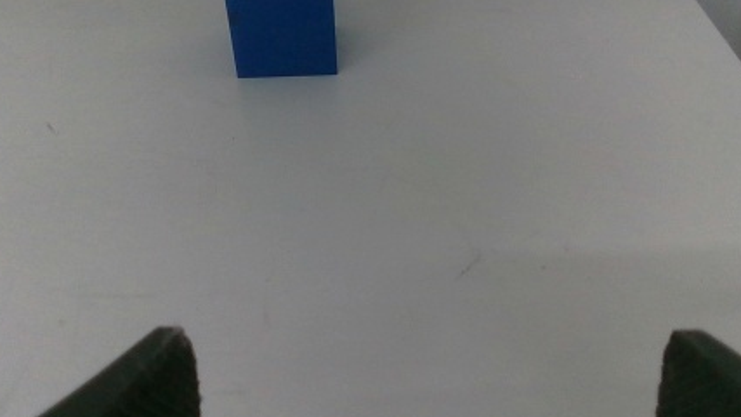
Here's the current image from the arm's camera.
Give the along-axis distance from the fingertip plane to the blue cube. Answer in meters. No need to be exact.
0.27

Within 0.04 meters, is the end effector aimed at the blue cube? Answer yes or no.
No.

